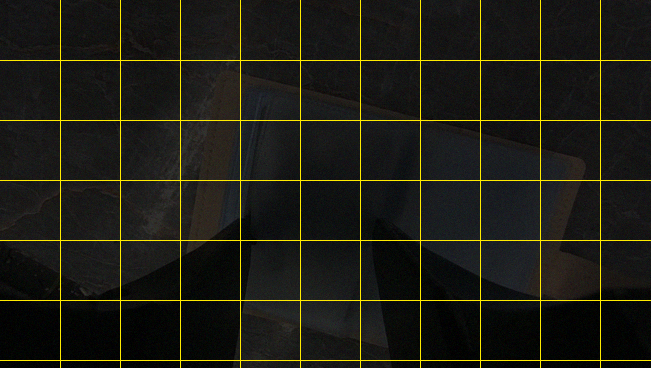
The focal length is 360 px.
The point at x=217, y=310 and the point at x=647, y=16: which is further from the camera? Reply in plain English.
I'd go with the point at x=647, y=16.
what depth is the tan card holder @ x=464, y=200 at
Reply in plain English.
Approximately 15.5 cm.
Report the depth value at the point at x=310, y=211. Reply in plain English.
About 15.3 cm from the camera.
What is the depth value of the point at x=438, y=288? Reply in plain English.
Estimated at 7.7 cm.
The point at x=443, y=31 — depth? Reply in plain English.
The camera is 14.9 cm from the point at x=443, y=31.
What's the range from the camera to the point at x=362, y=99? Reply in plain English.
It's about 15.3 cm away.
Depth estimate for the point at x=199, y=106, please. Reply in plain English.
Approximately 15.2 cm.
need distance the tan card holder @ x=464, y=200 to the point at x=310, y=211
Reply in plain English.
Straight line: 6.5 cm.
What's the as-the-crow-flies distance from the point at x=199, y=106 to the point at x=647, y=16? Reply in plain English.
Somewhere around 18.7 cm.
